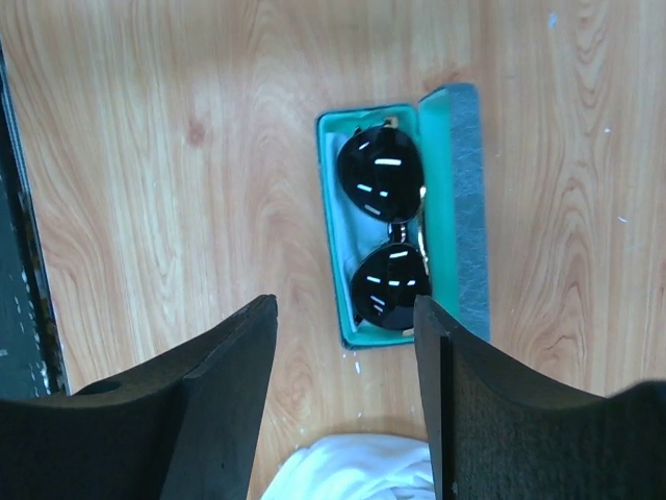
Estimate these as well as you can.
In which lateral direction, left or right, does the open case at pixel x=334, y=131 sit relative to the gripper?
left

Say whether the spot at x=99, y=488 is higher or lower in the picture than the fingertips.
lower

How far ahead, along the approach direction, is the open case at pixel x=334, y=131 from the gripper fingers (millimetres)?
162mm

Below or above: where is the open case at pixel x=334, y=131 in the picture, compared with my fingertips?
above

